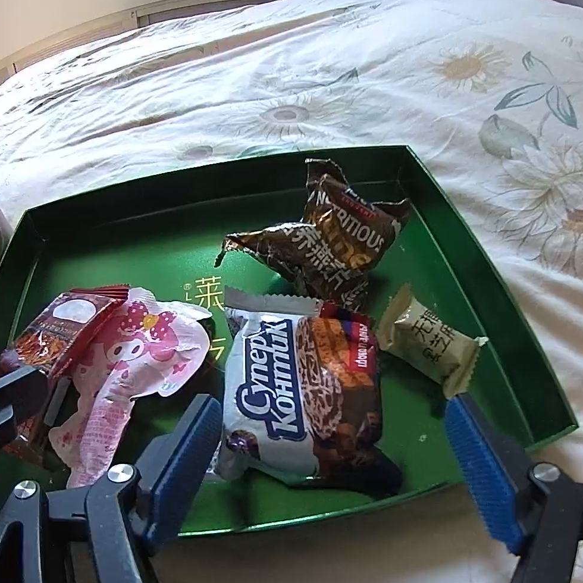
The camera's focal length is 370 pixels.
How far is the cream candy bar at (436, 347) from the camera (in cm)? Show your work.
Physical size ~ 5.1 cm
Edges: (383, 311), (473, 373)
Size in the image = sqrt((473 - 383)**2 + (373 - 311)**2) = 109 px
Distance = focal length * physical size / size in the image = 370 * 5.1 / 109 = 17.3 cm
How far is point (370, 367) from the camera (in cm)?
13.7
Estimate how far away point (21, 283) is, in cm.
19.0
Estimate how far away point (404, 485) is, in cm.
14.2
